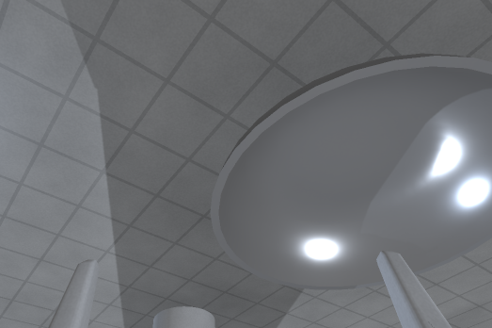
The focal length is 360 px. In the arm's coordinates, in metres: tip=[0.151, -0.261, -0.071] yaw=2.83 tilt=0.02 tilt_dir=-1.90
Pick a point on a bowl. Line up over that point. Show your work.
Bowl: pixel (370, 172)
Going straight down, the gripper lands at: (232, 194)
Error right in the picture ≈ 0.060 m
Error up in the picture ≈ -0.004 m
Picture right, in the arm's axes = (cos(yaw), sin(yaw)) = (cos(2.83), sin(2.83)) = (-0.952, 0.307)
Picture up, in the arm's axes = (-sin(yaw), cos(yaw)) = (-0.307, -0.952)
Move = error right × picture right + error up × picture up = 0.060 × (-0.952, 0.307) + (-0.004) × (-0.307, -0.952) = (-0.056, 0.022) m
New position = tip + move = (0.151, -0.261) + (-0.056, 0.022) = (0.095, -0.239) m
Distance to move = √((-0.056)² + 0.022²) = 0.060 m
Lined up before the move (within 0.02 m)? 0.060 ≥ 0.02, so no
